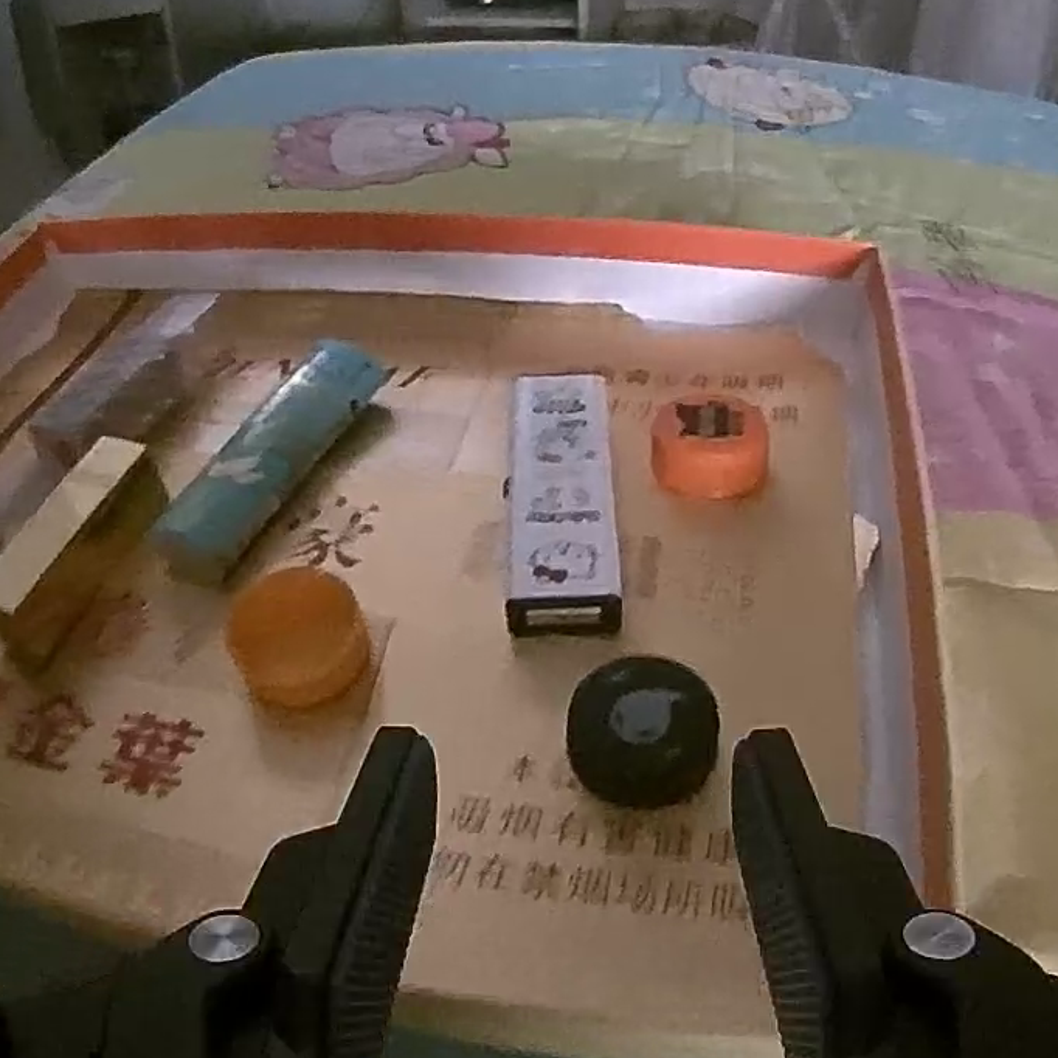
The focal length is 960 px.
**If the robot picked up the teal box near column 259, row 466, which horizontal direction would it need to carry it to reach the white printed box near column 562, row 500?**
right

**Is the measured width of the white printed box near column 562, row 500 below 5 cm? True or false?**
true

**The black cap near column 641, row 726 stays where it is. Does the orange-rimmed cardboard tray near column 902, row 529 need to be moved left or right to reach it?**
left

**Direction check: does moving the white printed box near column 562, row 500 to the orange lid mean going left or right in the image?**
left

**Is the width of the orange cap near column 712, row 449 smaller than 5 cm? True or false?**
true

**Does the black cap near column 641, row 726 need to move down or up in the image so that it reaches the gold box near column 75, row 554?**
up

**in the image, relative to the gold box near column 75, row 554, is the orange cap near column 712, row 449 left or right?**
right

